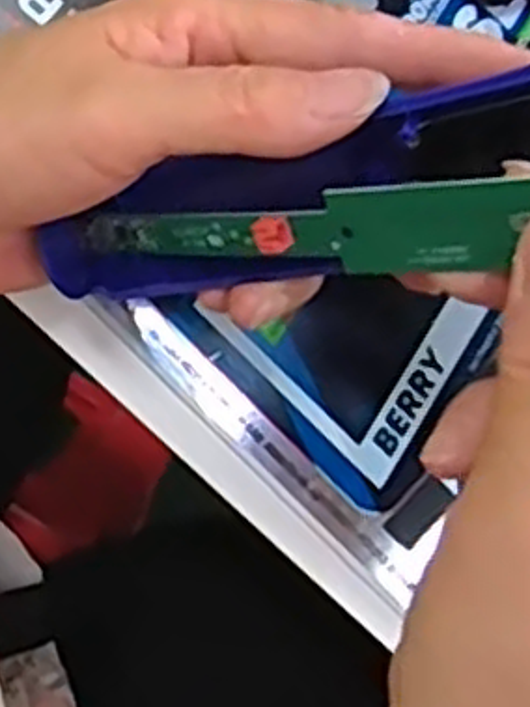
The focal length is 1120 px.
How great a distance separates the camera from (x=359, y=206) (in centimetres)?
22.8

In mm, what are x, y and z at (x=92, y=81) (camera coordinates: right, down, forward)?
(-35, -55, 221)

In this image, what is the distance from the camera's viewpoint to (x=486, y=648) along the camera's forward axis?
201 millimetres

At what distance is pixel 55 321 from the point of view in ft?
1.021

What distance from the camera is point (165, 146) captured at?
0.744ft

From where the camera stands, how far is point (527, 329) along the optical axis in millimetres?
208

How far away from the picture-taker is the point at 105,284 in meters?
0.273

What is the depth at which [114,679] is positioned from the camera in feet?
1.654

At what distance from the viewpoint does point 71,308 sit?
0.311 meters

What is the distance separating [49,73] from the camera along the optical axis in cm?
22.3
